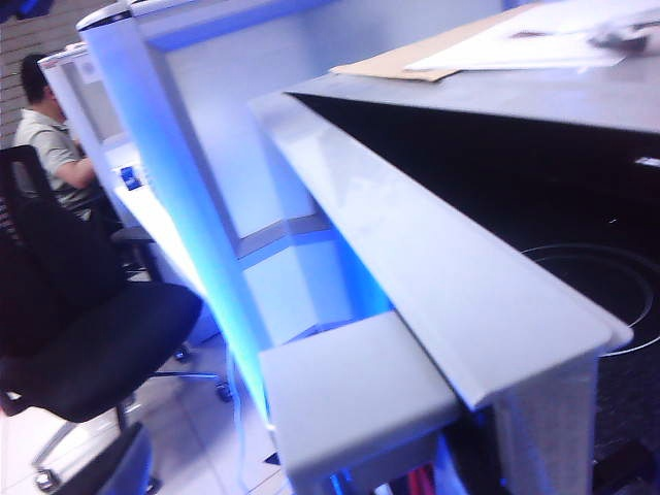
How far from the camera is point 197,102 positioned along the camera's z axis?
0.51 metres

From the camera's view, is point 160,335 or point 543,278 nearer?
point 543,278

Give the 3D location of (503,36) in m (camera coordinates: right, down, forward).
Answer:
(0.120, -0.149, 0.337)

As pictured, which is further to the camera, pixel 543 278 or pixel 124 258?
pixel 124 258

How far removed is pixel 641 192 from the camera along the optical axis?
155 mm

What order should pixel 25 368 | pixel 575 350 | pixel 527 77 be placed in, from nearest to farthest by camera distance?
pixel 575 350 < pixel 527 77 < pixel 25 368

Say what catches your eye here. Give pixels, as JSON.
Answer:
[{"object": "turntable", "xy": [599, 290]}]

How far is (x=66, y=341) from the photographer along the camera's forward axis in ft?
4.12

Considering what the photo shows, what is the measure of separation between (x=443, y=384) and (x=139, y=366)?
124.2 centimetres

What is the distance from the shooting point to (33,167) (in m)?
1.26

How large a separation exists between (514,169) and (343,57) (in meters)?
0.45

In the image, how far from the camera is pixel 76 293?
1319mm

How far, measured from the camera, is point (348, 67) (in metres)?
0.38

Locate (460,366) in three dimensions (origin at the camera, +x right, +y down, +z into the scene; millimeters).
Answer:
(21, 20, 79)

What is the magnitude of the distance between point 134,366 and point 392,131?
1.11 m

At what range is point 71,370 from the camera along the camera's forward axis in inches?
45.06

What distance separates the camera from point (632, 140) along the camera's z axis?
0.15 m

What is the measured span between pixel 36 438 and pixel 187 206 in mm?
1397
